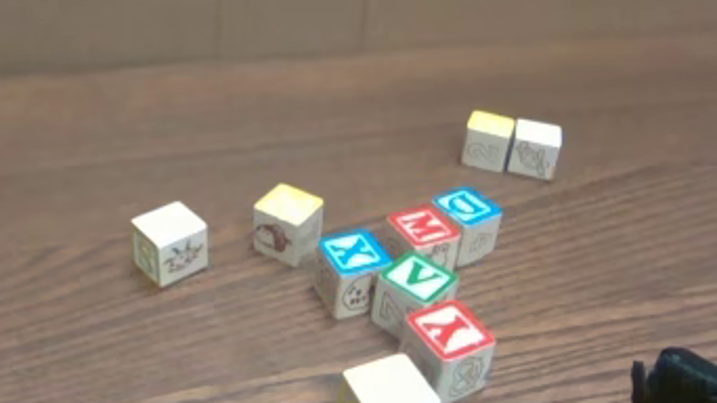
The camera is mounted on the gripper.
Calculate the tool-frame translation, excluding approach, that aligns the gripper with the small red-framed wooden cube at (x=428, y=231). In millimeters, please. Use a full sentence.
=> The alignment correction needed for the small red-framed wooden cube at (x=428, y=231) in the gripper's frame is 79mm right and 132mm down.
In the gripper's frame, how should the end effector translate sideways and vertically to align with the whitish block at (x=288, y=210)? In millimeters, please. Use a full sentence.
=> The alignment correction needed for the whitish block at (x=288, y=210) in the gripper frame is 3mm right and 128mm down.
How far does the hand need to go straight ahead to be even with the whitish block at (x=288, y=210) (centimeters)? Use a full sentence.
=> Along the gripper's pointing direction, the whitish block at (x=288, y=210) lies ahead of the fingertips by 25.1cm.
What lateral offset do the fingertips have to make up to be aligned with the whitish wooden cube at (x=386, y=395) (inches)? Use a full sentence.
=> For the fingers to line up with the whitish wooden cube at (x=386, y=395), the hand should shift 1.6in right.
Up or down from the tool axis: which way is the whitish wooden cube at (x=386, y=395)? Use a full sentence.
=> To aim directly at the whitish wooden cube at (x=386, y=395), the end effector must shift, in its own frame, down.
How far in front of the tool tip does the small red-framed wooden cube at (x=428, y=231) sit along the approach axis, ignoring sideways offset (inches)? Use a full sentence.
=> The axial distance from the jaws to the small red-framed wooden cube at (x=428, y=231) is 9.4in.
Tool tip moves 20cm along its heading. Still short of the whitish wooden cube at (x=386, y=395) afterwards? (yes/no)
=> no
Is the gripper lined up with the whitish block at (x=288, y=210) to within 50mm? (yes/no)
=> no
